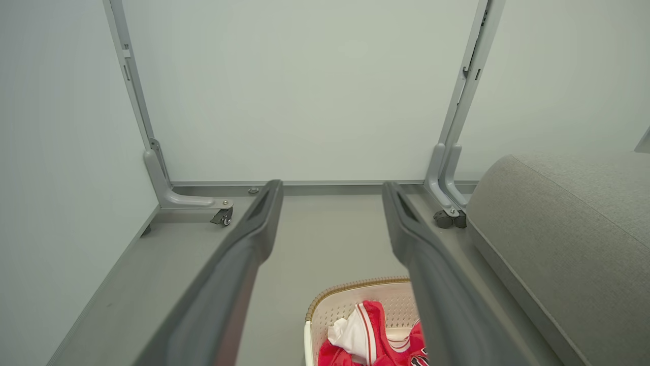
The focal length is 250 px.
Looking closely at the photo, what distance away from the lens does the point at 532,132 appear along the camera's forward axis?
2.983ft

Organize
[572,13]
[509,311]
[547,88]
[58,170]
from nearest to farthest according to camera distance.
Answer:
[58,170], [509,311], [572,13], [547,88]

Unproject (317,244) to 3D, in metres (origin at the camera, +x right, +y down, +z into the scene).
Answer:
(-0.021, 0.208, 0.747)

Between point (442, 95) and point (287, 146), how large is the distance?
533mm

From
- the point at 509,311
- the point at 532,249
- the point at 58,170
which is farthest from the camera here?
the point at 509,311

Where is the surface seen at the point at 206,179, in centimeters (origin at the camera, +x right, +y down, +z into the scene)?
(-40.4, 1.5, 85.1)

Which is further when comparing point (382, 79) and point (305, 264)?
point (382, 79)

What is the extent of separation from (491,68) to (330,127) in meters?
0.546

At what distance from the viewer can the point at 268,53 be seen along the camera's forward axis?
681 millimetres

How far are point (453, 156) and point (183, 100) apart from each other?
3.002ft

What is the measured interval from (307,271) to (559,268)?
54.1 centimetres

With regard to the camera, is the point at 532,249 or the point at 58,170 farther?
the point at 532,249

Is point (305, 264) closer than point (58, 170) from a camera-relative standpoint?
No

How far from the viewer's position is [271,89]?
2.392 ft

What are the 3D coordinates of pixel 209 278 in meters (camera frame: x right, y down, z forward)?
(-0.031, 0.027, 0.066)

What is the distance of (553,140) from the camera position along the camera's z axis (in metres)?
0.936

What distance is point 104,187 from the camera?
0.506 m

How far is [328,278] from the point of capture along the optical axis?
2.135ft

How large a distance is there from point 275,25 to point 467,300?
0.745 meters

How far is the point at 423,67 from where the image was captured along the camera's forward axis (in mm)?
754

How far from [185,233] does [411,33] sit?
0.890 metres

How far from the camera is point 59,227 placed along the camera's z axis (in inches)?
15.57

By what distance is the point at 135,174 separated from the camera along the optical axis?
2.016 feet
